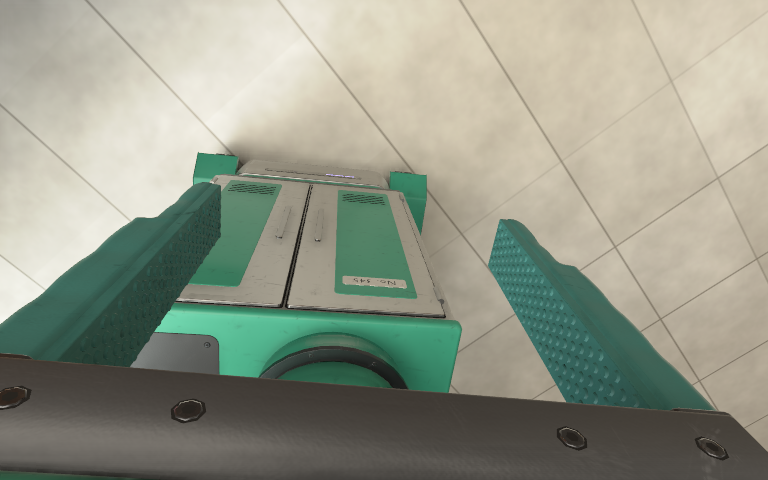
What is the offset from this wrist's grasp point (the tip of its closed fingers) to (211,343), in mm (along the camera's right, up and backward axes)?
(-174, -116, -295)

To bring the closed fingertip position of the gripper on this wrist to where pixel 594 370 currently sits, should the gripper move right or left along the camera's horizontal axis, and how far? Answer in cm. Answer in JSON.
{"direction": "right", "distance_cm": 6.5}

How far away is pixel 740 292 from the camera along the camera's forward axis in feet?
4.880

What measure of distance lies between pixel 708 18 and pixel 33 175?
5.626ft

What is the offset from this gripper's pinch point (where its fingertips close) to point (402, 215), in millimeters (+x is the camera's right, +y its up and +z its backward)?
(44, 39, -645)

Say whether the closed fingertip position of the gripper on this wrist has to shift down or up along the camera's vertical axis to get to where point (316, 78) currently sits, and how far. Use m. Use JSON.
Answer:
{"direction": "up", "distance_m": 0.385}

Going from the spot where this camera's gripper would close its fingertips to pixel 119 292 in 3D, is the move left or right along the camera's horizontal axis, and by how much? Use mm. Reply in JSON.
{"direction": "left", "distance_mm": 54}

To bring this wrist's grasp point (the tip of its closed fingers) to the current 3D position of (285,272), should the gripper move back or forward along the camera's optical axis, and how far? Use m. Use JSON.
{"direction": "forward", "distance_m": 0.382}

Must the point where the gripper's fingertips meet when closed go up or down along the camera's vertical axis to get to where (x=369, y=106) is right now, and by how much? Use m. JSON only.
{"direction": "up", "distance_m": 0.327}

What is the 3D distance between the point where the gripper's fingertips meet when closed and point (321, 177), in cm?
85.8

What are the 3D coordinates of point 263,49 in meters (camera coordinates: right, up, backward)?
(-0.283, 0.447, -1.103)

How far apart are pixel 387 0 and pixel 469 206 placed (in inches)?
21.90

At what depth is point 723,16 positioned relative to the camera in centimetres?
115.5

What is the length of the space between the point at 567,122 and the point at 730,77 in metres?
0.432

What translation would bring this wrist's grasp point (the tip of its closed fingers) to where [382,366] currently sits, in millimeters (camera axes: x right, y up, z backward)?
(8, -135, -275)

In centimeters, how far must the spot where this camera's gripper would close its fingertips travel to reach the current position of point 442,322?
33.9

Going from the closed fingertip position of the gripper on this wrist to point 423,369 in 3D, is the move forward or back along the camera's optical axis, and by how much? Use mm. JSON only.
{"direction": "forward", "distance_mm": 332}

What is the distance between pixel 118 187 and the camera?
3.946 feet

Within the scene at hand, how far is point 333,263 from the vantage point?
0.631 meters

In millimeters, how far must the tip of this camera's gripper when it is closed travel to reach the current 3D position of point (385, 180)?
967
